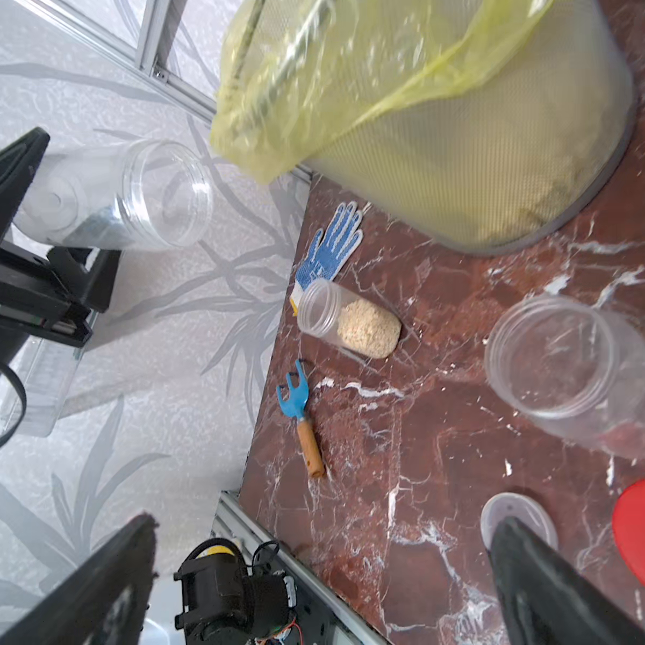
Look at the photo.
Q1. If the slim jar at pixel (338,316) and the wider jar at pixel (585,374) were towed in a line straight toward the camera, would the wider jar at pixel (585,374) be in front?
A1. yes

Q2. Which side of the slim jar at pixel (338,316) is the inner side, facing the wider jar at pixel (585,374), in the image, left or right?
A2. right

Q3. If the wider jar at pixel (585,374) were pushed directly away from the slim jar at pixel (338,316), would it move to the right or left in the image?
A3. right

